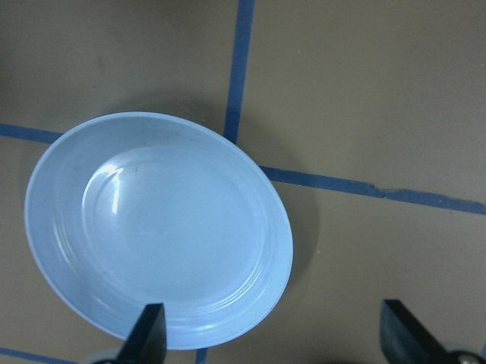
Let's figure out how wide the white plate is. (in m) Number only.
0.195
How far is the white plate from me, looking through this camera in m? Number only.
0.270
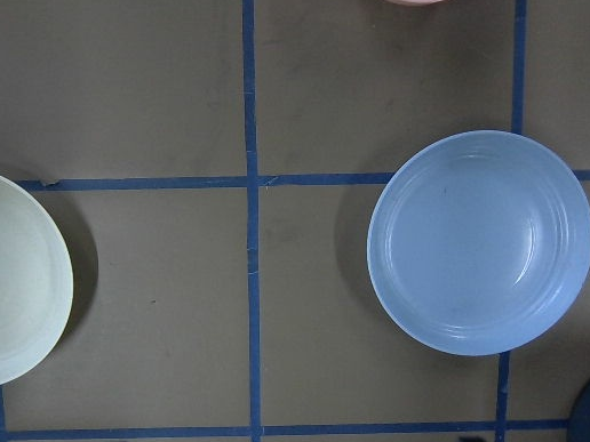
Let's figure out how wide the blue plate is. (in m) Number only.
0.199
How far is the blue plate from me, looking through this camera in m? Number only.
0.489
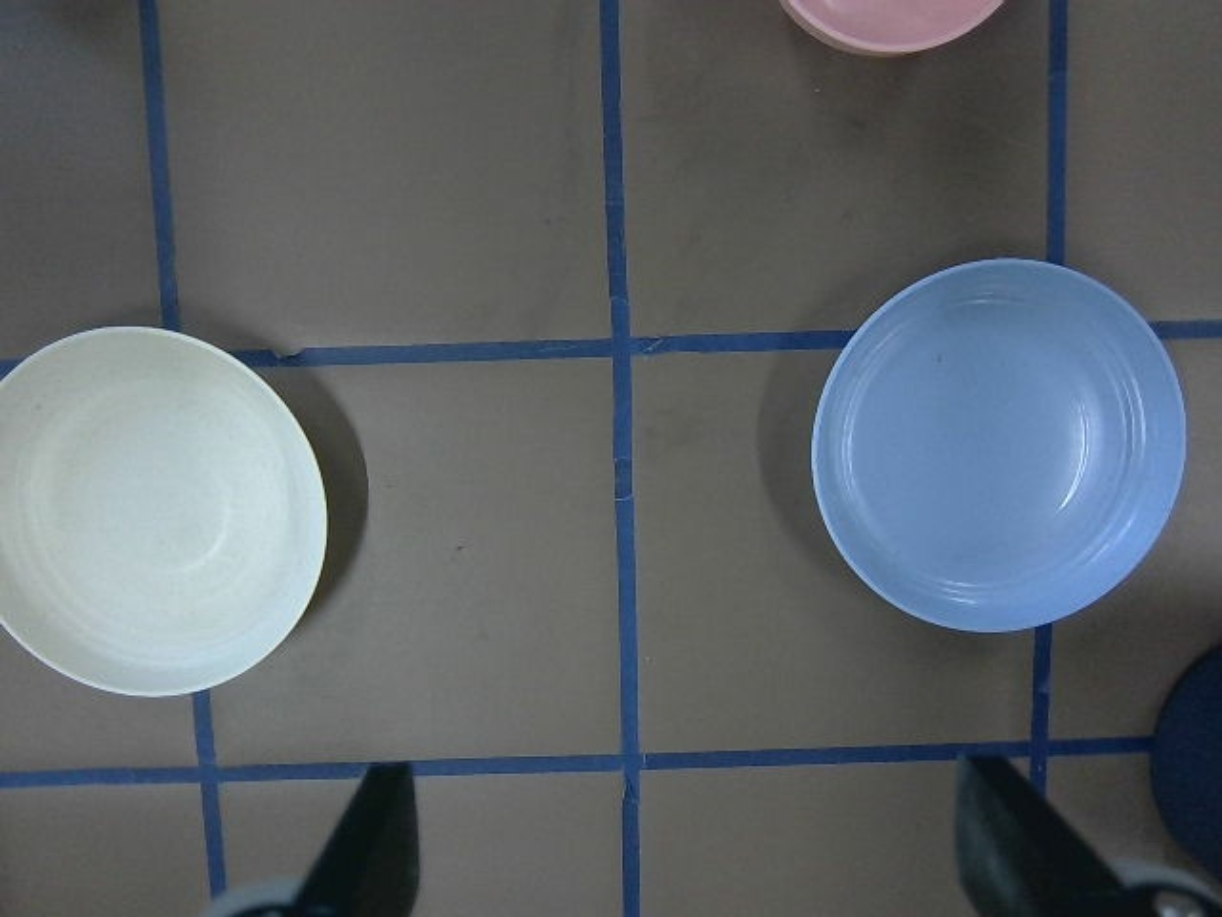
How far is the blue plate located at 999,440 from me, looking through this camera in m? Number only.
0.493
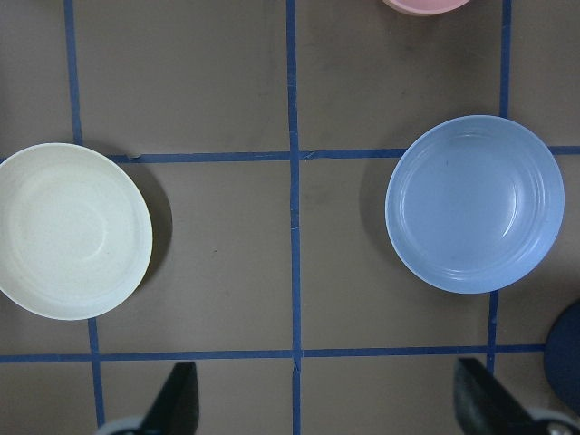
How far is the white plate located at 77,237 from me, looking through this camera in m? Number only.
0.492
